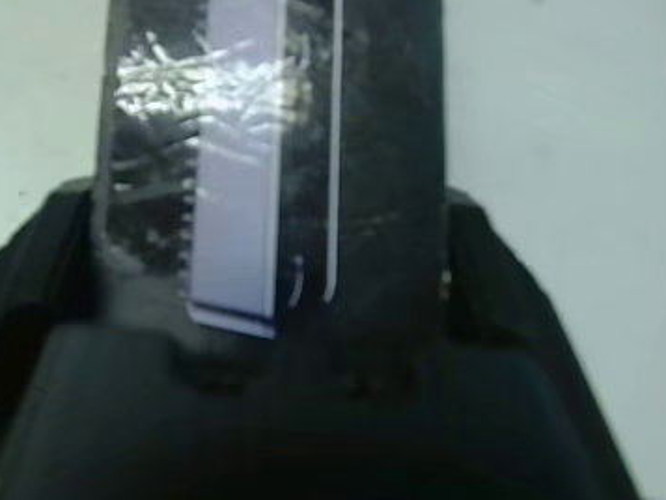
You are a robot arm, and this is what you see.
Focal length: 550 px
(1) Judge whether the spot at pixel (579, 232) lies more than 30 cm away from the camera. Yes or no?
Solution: No.
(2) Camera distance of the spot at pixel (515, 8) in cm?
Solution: 17.5 cm.
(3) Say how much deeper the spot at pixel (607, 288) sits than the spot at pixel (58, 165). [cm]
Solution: 3.3 cm.
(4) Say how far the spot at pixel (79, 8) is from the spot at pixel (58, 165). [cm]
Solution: 4.4 cm.
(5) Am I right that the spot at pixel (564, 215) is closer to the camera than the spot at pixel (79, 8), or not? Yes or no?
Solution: No.
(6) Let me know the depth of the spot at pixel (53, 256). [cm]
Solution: 7.9 cm.
